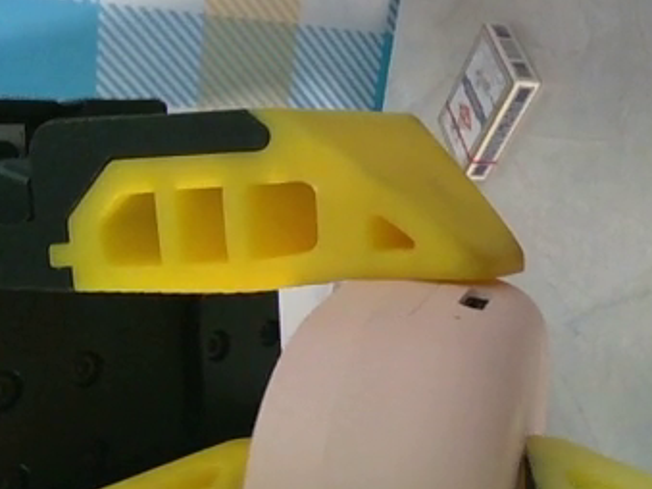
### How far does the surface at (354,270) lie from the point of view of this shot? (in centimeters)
9.9

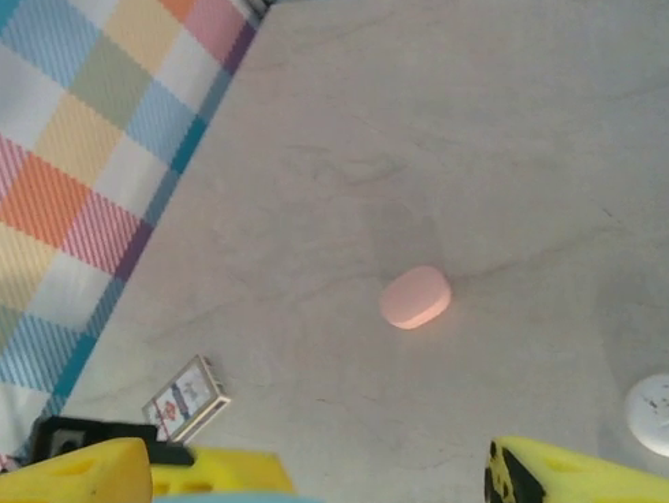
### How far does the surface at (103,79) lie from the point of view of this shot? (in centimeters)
66.4

